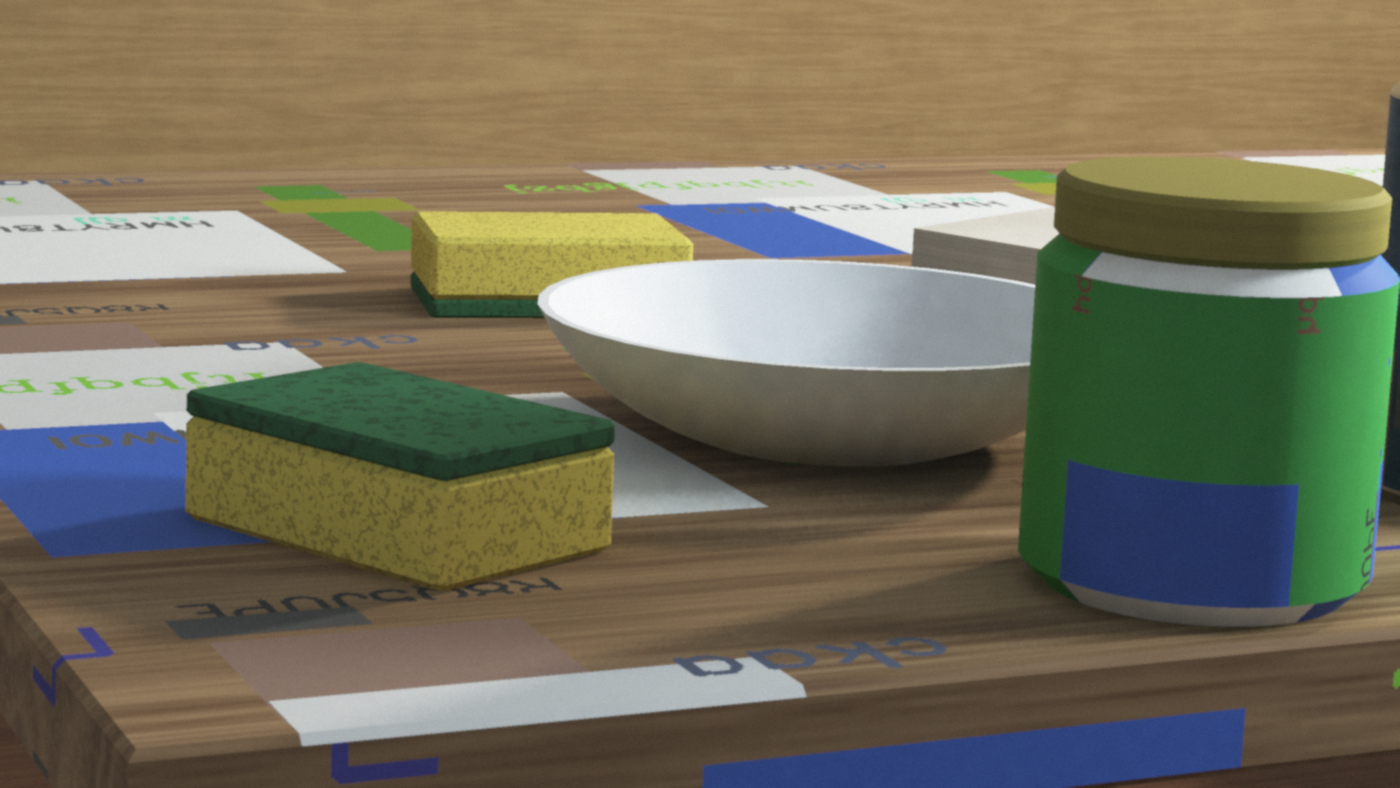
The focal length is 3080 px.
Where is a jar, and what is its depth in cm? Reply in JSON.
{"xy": [1209, 389], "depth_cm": 66.8}
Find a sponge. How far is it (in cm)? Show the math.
Position in the image: (400, 473)
Edge pixels: (186, 426), (611, 525)
Apparent span = sqrt((611 - 186)**2 + (525 - 426)**2) = 436 px
Actual span ~ 10.4 cm
Depth = focal length * actual span / apparent span = 3080 * 10.4 / 436 = 73.5 cm
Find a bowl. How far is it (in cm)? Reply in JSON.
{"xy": [808, 332], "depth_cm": 91.7}
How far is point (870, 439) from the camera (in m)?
0.793
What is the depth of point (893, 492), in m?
0.795
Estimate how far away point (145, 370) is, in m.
0.905
